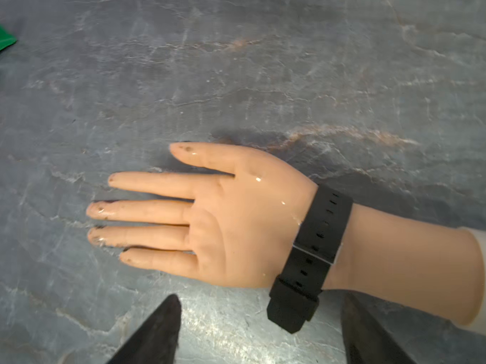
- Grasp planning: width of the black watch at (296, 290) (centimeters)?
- Around 2.1 centimeters, I'd say.
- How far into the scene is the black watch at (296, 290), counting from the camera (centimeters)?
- Estimated at 12.6 centimeters.
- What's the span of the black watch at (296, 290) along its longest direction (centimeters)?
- Roughly 7.8 centimeters at its longest.
